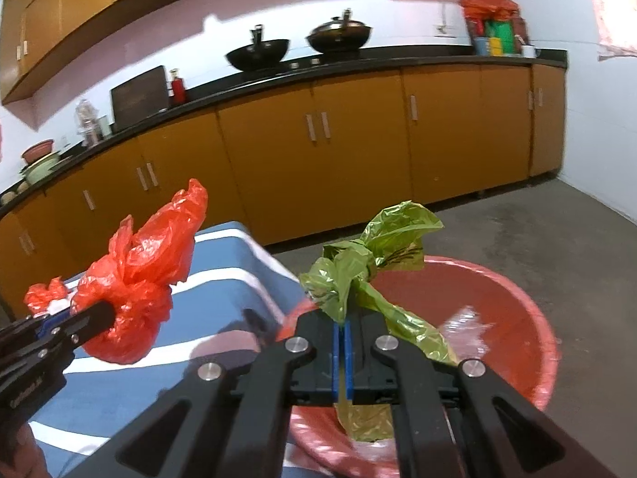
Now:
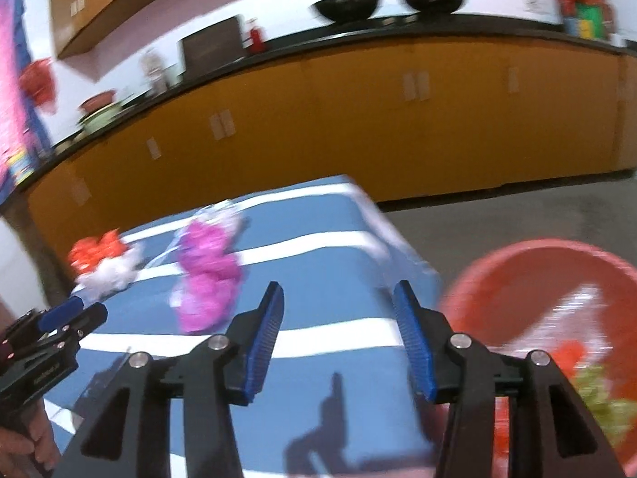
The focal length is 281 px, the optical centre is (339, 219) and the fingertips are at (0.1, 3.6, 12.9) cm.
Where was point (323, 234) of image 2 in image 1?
[212, 270]
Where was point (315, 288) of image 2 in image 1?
[200, 311]
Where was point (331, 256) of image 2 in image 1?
[214, 287]
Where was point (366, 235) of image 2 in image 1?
[246, 269]
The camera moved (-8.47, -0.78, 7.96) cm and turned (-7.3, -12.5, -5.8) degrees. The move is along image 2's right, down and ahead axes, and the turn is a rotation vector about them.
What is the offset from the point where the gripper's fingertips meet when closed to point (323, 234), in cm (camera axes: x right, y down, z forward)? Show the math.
Match in image 1: (212, 270)
Lens distortion: too large to triangulate
Depth ≈ 33.5 cm
Right of the camera = (x - centre x) · depth / focal length = (323 - 339) · 33.5 / 281 = -1.9 cm
Down from the camera = (y - centre y) · depth / focal length = (234 - 219) · 33.5 / 281 = 1.8 cm
From the fingertips = (right, down, depth) - fingertips = (-1.9, 1.8, 33.5) - (0.1, 3.6, 12.9) = (-2.0, -1.8, 20.6) cm
Between the fingers? no
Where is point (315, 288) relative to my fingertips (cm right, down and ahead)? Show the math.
Match in image 1: (200, 311)
Lens distortion: too large to triangulate
Depth ≈ 26.5 cm
Right of the camera ≈ -2.4 cm
Down from the camera ≈ 6.6 cm
From the fingertips = (right, down, depth) - fingertips = (-2.4, 6.6, 26.5) - (0.1, 3.6, 12.9) = (-2.5, 3.0, 13.6) cm
Between the fingers? no
